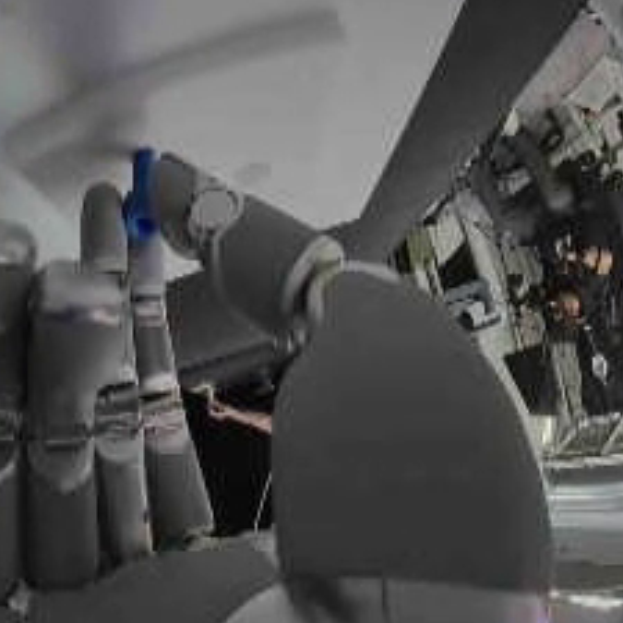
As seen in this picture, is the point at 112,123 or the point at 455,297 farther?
the point at 455,297

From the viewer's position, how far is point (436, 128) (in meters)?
0.214

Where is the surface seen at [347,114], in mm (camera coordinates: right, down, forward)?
(19, -72, 165)

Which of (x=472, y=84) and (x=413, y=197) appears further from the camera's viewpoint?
(x=413, y=197)

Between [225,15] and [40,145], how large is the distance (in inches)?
2.76

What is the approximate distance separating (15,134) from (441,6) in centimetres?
15.7

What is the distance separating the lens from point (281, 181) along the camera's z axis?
19.3cm

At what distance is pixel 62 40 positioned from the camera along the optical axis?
73mm

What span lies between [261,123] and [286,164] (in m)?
0.039

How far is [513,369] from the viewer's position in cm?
287.7

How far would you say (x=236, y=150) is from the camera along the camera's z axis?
0.493 ft

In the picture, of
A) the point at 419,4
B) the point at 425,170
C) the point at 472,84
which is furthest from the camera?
the point at 425,170

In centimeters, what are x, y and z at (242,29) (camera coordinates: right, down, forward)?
(-1.7, -6.8, 9.9)

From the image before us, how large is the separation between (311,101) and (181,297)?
20.5 cm

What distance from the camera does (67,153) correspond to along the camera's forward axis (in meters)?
0.106

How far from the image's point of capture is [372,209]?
0.965ft

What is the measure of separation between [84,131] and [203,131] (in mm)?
44

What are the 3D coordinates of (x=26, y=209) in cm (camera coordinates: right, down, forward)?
(-11.2, -3.5, 11.7)

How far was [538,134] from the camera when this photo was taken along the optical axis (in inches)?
93.20

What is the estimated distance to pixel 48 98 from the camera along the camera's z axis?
0.279ft

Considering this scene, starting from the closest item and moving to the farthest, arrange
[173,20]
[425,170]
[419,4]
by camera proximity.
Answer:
[173,20] → [419,4] → [425,170]

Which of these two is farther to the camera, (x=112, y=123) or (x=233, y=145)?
(x=233, y=145)

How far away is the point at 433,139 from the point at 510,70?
0.196 ft
